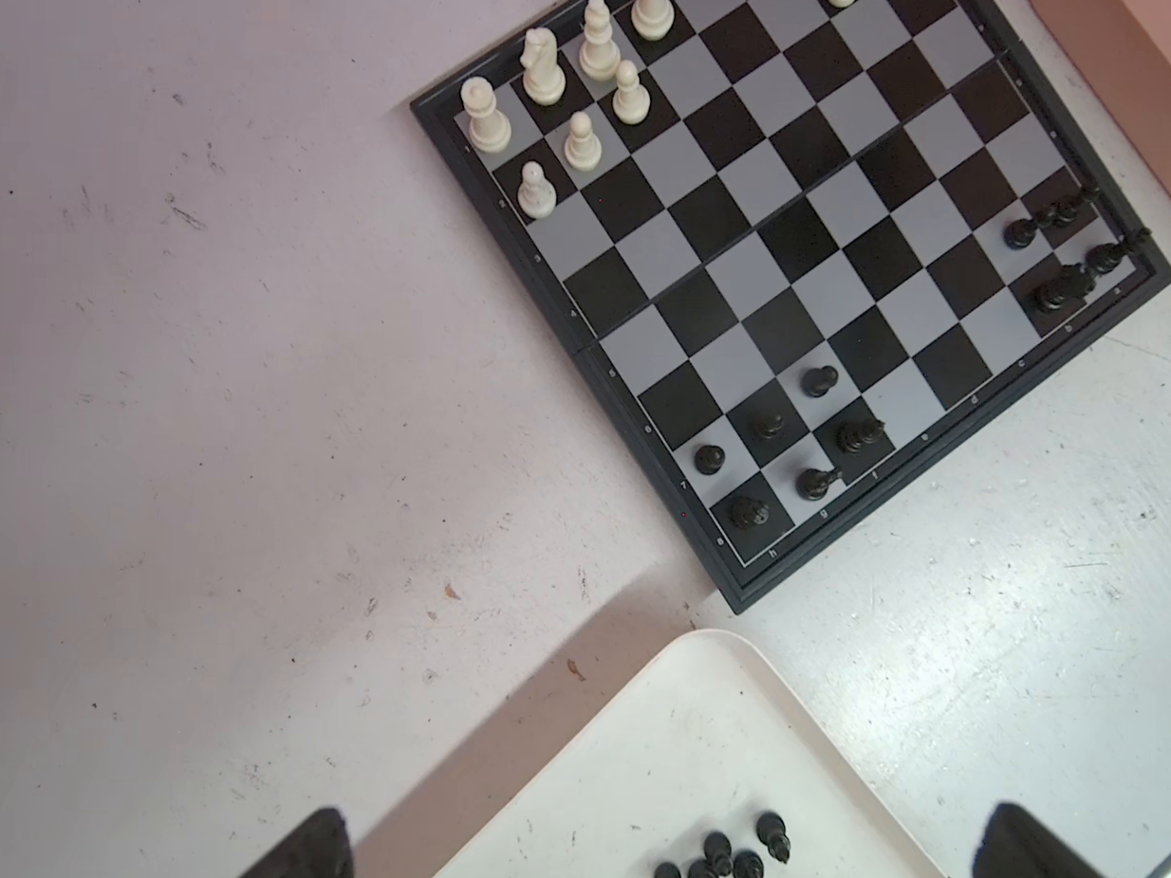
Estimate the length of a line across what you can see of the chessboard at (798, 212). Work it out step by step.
Physical size ≈ 24.5 cm
Edges: (573, 357), (1033, 62)
Size in the image = sqrt((1033 - 573)^2 + (357 - 62)^2) = 546 px
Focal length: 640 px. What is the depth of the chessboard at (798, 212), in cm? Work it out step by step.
Distance = focal length * physical size / size in the image = 640 * 24.5 / 546 = 28.7 cm
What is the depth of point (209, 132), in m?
0.292
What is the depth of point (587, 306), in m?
0.275
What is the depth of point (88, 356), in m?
0.283
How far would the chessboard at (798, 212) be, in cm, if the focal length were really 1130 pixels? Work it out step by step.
Distance = focal length * physical size / size in the image = 1130 * 24.5 / 546 = 50.7 cm
